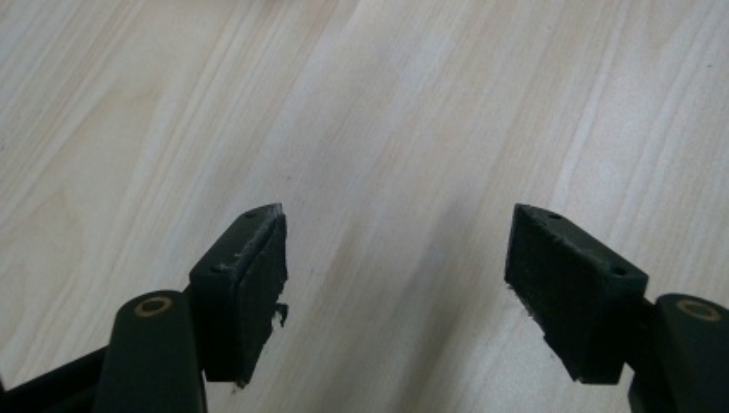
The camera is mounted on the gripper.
> Is distance camera to the surface at (612, 197) smaller than 0.1 m? Reply YES or NO.
NO
> What's the camera's distance to the surface at (159, 234) in meters?
0.139 m
> Along the viewing direction, how far away is the surface at (324, 73) in meters?
0.146 m
> Distance of the surface at (102, 184) relative to the surface at (612, 197) in meters?
0.190 m
> Estimate the real-world distance between the surface at (470, 209) and the surface at (637, 83). (in meters)
0.079 m
